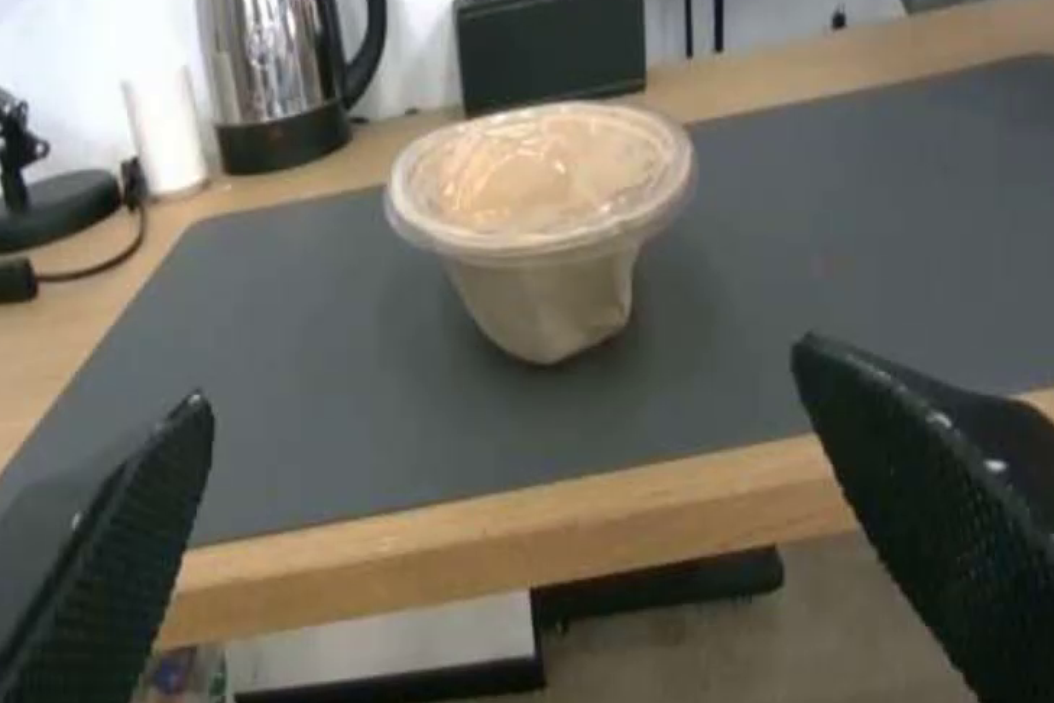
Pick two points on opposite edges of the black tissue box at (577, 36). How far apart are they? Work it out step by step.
Real size: about 19.6 cm
Edge pixels: (459, 53), (643, 27)
Apparent size = sqrt((643 - 459)^2 + (53 - 27)^2) = 186 px
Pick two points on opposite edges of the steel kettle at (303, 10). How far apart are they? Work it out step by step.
Real size: about 19.8 cm
Edge pixels: (198, 21), (385, 2)
Apparent size = sqrt((385 - 198)^2 + (21 - 2)^2) = 188 px
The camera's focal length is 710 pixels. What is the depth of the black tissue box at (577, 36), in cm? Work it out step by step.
Depth = focal length * real size / apparent size = 710 * 19.6 / 186 = 74.8 cm
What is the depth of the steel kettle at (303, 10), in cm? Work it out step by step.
Depth = focal length * real size / apparent size = 710 * 19.8 / 188 = 74.8 cm
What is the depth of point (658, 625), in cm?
133.7
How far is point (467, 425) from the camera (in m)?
0.313
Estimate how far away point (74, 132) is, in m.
0.890
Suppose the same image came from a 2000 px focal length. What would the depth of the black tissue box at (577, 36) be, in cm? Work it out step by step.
Depth = focal length * real size / apparent size = 2000 * 19.6 / 186 = 210.8 cm
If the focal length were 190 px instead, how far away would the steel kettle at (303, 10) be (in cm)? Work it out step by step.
Depth = focal length * real size / apparent size = 190 * 19.8 / 188 = 20.0 cm
